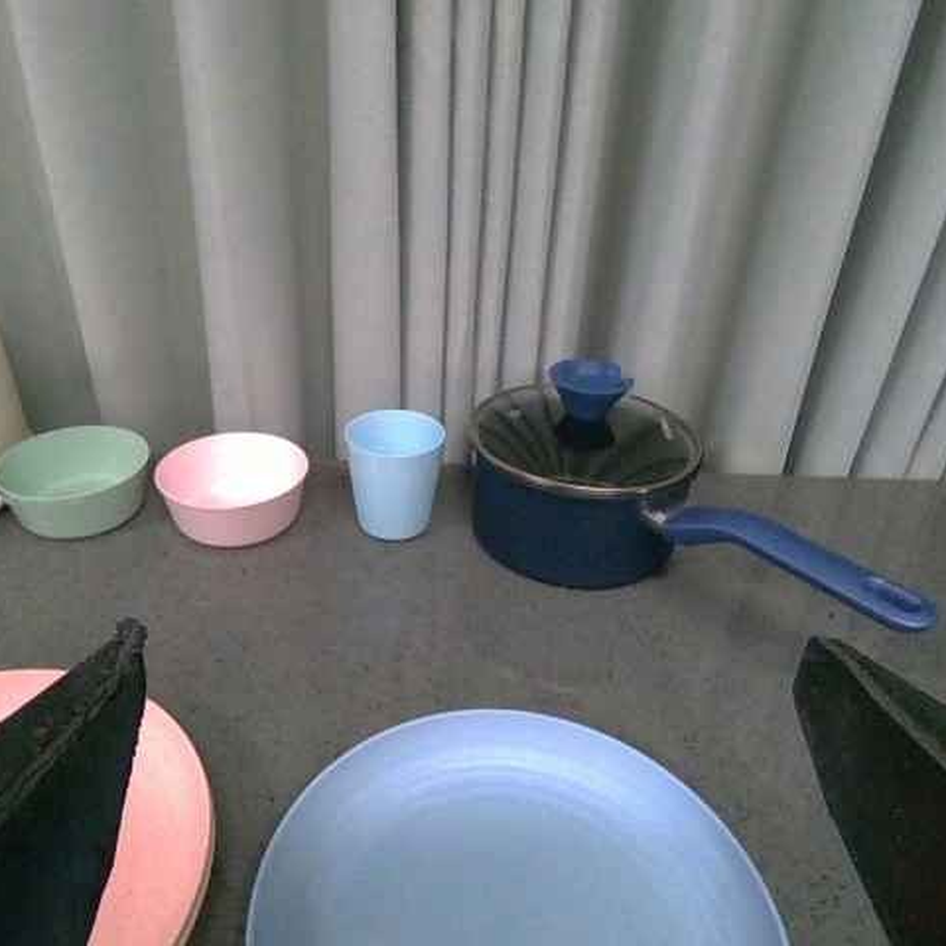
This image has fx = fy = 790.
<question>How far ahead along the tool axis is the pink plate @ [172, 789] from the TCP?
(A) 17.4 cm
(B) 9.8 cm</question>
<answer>(A)</answer>
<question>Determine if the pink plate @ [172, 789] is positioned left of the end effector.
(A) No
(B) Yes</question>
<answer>(B)</answer>
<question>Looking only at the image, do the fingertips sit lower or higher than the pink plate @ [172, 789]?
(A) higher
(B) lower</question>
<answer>(A)</answer>
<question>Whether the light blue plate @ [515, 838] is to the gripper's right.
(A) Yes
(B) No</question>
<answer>(A)</answer>
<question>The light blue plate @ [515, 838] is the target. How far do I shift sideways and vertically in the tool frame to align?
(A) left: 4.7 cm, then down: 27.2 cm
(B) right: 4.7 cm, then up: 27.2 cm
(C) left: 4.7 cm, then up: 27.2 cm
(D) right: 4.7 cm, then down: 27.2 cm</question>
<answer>(D)</answer>
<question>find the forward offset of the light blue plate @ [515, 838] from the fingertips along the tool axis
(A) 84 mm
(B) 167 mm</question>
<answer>(B)</answer>
